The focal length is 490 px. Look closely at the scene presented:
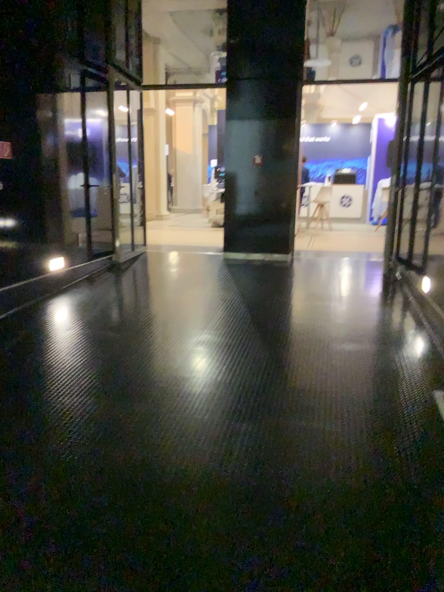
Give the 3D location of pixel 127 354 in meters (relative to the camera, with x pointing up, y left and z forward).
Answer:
(-0.52, 0.75, 3.96)

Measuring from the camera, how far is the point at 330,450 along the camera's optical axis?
267 centimetres

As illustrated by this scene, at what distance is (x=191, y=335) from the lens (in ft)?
14.1

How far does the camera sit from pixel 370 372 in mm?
3404

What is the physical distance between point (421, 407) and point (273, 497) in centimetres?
120

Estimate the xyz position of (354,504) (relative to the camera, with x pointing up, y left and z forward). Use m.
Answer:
(-0.99, -0.61, 2.27)

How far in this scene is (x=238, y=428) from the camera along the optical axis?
2873mm

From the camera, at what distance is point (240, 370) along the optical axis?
3.69 meters

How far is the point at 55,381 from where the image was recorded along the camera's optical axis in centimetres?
346

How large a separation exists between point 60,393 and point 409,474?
220cm

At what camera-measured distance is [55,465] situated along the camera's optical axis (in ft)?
8.26

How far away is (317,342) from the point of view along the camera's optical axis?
12.8ft

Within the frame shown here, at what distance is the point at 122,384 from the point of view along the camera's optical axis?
3506mm

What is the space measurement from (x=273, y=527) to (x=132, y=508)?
2.09 feet

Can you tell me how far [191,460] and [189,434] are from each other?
25 cm

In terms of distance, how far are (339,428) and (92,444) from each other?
1.40 meters

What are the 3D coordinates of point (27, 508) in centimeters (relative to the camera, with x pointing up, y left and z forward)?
(-98, 86, 220)

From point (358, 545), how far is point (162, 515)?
837mm
